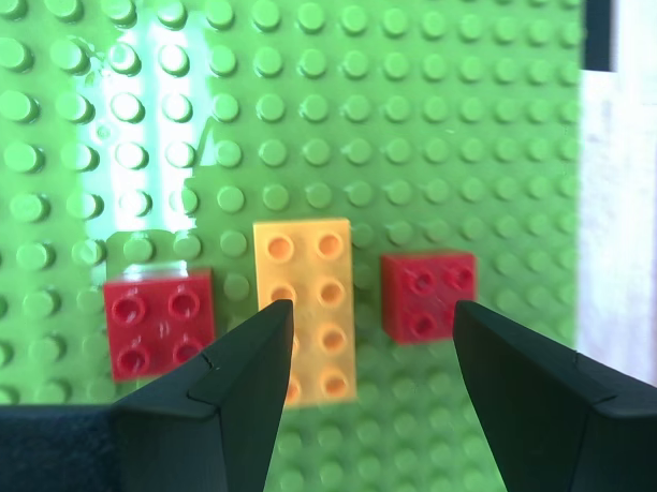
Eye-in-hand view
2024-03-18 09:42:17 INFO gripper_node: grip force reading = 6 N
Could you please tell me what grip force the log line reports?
The log line reports a grip force of 6 N.
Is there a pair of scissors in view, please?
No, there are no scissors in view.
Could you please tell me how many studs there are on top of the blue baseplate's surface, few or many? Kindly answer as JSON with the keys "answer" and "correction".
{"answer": "many", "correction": "The baseplate is green, not blue."}
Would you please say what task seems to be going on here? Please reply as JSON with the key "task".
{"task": "The gripper seems to be picking up or placing toy building bricks on a studded board."}
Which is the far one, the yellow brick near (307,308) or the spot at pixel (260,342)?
The yellow brick near (307,308).
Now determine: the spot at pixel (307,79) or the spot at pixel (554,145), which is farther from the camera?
The spot at pixel (554,145).
